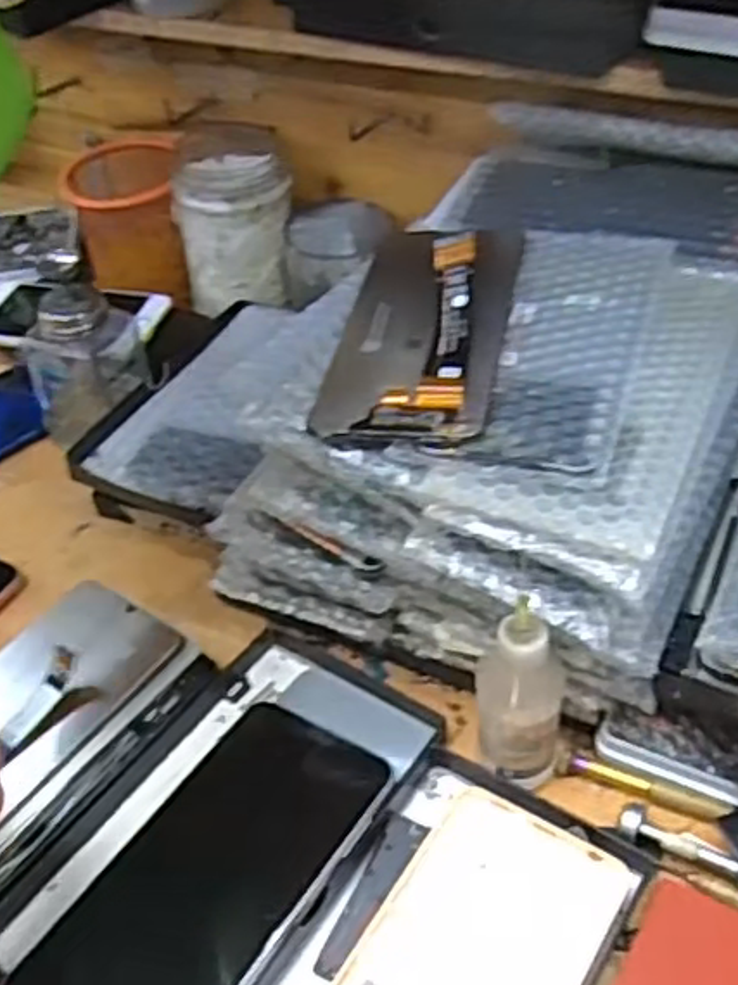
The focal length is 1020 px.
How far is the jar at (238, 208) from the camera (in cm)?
68.7
